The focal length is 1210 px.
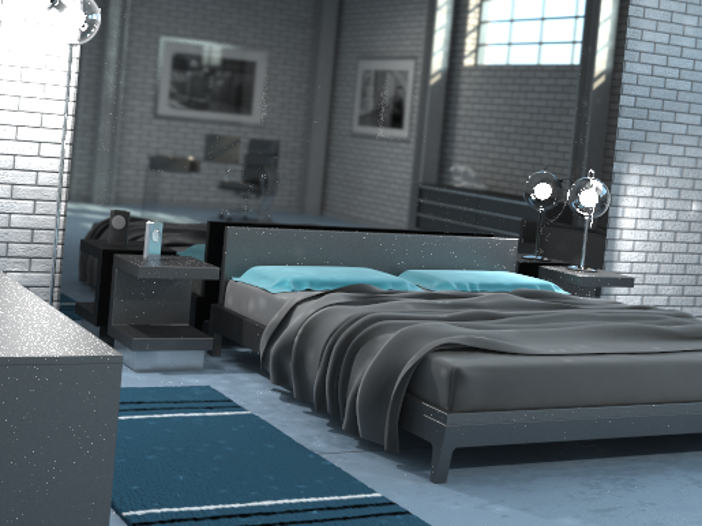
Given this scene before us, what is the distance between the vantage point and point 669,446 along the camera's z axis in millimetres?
5187

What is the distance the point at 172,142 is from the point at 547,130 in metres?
2.37

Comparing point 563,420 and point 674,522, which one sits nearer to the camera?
point 674,522

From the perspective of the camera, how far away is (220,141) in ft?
20.5

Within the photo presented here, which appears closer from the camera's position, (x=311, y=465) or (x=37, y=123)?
(x=311, y=465)

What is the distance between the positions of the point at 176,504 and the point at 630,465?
1.92m

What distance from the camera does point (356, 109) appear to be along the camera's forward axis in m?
6.60

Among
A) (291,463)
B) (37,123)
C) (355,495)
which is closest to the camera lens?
(355,495)

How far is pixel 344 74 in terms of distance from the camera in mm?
6536

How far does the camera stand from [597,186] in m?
7.06

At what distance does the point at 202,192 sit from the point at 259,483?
243cm

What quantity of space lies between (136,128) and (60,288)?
870mm

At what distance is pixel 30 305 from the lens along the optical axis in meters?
3.26

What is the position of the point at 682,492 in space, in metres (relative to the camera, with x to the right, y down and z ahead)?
(1.22, 0.84, 4.50)

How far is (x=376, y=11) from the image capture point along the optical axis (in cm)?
657

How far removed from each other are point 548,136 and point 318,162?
1.55 metres

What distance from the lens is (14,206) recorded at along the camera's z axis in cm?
597

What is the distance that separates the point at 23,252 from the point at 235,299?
1.06 m

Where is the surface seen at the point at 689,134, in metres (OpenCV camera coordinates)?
(2.25, -0.86, 7.96)

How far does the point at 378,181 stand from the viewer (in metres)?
6.73

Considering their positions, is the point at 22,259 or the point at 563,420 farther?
the point at 22,259

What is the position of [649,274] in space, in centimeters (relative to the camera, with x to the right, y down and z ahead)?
(197, 8, 796)

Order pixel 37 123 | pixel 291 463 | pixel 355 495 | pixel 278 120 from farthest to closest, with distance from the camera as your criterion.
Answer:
pixel 278 120, pixel 37 123, pixel 291 463, pixel 355 495
